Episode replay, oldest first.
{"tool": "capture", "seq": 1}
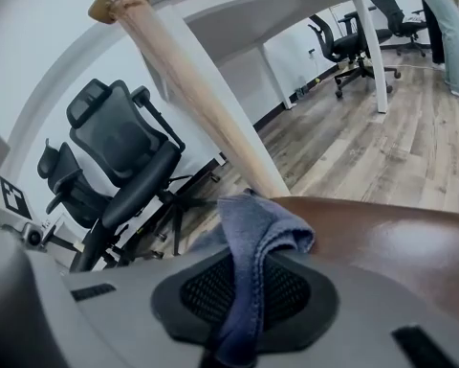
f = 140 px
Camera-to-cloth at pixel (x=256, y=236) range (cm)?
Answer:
9.1
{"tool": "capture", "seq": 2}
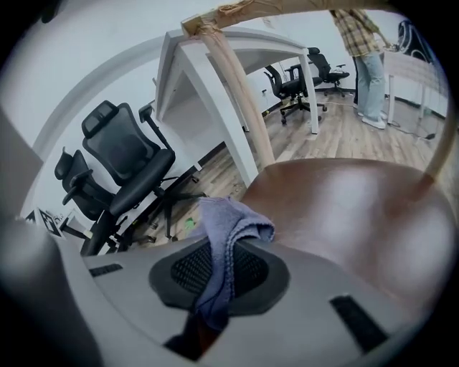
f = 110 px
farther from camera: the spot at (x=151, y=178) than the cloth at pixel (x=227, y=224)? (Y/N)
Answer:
Y
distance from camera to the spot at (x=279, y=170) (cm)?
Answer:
16.8
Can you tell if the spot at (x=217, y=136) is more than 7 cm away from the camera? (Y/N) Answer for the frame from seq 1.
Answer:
Y
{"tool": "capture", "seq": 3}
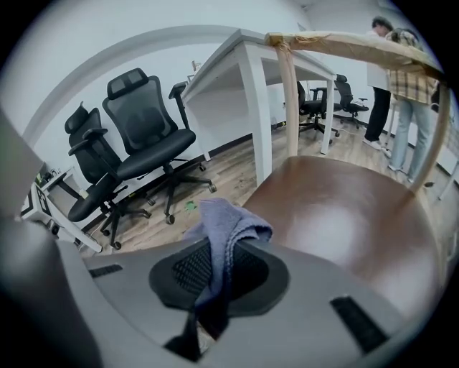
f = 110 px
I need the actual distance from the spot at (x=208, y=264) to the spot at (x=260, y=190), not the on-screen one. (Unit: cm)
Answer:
13.5
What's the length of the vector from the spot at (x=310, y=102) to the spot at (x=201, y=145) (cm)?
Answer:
144.8
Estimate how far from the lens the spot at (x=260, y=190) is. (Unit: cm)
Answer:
17.8
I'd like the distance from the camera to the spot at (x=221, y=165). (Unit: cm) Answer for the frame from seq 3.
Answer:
112.1
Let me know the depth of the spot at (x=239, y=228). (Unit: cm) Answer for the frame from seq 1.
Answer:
9.6
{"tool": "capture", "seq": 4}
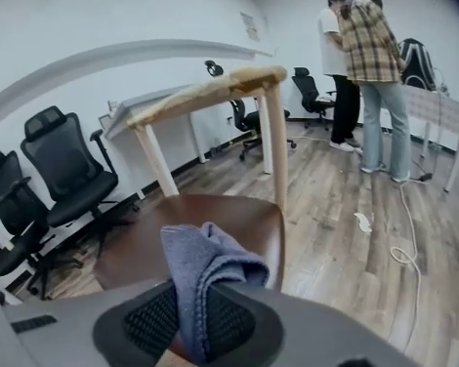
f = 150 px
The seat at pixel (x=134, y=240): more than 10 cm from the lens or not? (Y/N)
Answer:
Y
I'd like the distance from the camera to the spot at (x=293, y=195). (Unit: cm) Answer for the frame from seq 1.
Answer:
63.3
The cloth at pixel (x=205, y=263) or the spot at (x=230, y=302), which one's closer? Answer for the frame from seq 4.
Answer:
spot at (x=230, y=302)
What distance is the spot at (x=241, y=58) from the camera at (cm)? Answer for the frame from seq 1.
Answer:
98.7
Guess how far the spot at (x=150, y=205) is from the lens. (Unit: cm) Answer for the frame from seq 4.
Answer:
121.7
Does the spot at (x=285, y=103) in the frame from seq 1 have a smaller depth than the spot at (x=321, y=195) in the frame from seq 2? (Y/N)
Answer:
N
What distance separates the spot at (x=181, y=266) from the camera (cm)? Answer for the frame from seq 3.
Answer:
5.5
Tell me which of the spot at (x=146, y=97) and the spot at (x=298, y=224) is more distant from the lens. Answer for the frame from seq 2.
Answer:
spot at (x=146, y=97)
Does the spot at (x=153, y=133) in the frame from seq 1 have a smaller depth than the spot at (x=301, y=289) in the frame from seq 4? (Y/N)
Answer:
N
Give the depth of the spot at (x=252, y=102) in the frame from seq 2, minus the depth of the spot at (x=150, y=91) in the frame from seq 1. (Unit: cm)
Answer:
-76.7
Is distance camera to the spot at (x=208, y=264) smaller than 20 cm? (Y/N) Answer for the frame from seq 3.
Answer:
Y
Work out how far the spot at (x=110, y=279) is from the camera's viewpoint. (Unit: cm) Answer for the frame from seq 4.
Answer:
19.5
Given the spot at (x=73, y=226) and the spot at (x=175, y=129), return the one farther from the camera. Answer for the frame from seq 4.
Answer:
spot at (x=175, y=129)
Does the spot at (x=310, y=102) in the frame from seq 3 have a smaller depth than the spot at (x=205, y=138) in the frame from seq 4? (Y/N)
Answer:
Y
